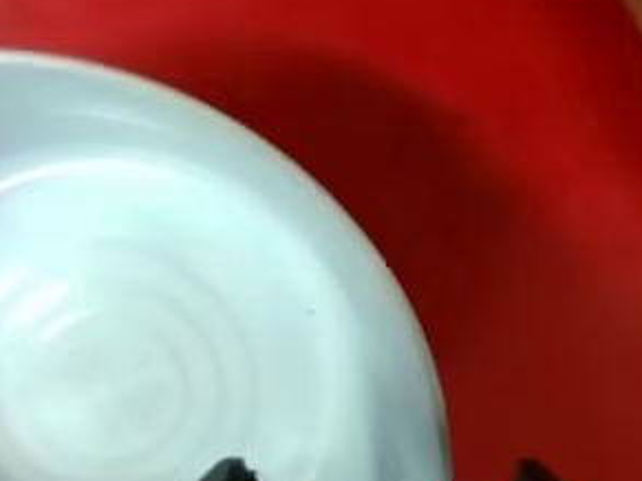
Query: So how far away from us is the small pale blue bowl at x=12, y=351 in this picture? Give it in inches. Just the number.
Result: 5.2
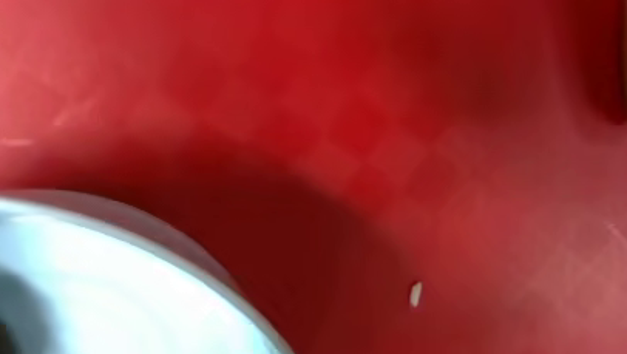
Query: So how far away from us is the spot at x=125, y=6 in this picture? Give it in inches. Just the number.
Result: 4.2
